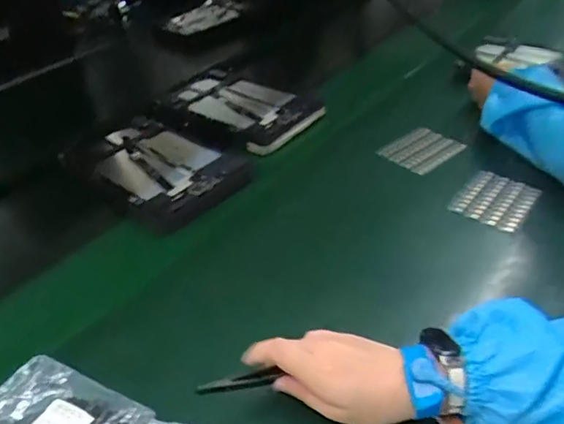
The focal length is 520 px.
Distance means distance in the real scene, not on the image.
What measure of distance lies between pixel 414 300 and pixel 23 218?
0.98 m

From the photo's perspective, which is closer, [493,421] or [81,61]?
[493,421]

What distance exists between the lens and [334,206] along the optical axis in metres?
0.85

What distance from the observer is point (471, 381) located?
1.205 ft

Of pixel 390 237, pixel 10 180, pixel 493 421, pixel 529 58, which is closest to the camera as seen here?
pixel 493 421

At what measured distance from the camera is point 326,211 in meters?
0.86

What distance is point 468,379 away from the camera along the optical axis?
36.7 centimetres

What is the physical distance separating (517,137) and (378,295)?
19.52 inches

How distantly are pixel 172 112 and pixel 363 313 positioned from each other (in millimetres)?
555

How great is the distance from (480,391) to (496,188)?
12.21 inches

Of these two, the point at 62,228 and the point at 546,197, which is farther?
the point at 62,228

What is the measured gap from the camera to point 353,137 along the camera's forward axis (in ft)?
2.28

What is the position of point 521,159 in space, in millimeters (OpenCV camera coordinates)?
(290, -63, 628)

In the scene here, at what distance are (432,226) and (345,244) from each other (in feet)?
0.50

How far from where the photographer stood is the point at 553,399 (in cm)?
35.4

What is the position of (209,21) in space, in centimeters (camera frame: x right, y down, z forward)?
(-16.0, -41.9, 114.3)

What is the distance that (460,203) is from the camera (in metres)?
0.60

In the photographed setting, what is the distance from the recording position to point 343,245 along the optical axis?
3.045 ft

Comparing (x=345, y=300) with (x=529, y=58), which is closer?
(x=529, y=58)

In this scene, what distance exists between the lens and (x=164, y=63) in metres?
1.24

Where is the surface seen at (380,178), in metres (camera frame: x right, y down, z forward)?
(0.149, -0.050, 0.780)

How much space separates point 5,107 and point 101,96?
230 mm

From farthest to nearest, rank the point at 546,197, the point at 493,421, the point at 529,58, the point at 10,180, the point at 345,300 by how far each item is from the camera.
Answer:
the point at 10,180, the point at 345,300, the point at 529,58, the point at 546,197, the point at 493,421
